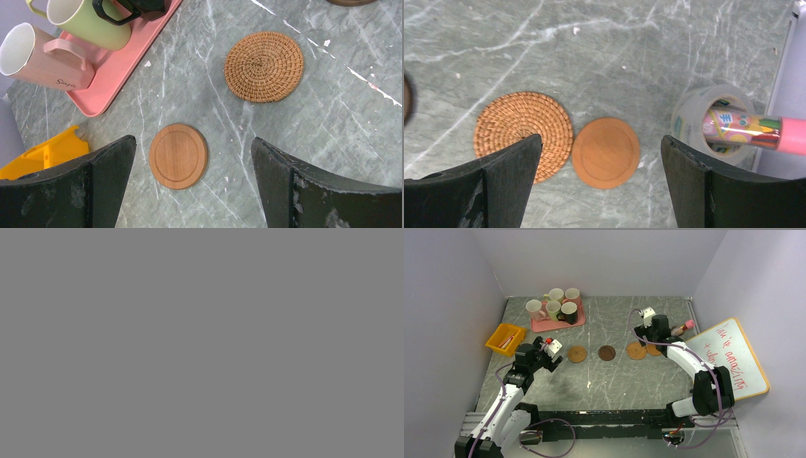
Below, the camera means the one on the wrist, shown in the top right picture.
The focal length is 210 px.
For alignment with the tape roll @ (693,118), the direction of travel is right.
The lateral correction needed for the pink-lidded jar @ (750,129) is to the right.
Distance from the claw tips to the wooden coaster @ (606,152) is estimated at 4.7 inches.
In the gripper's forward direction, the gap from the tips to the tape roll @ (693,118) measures 3.2 inches.
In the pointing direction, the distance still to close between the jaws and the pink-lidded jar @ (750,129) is 2.4 inches.
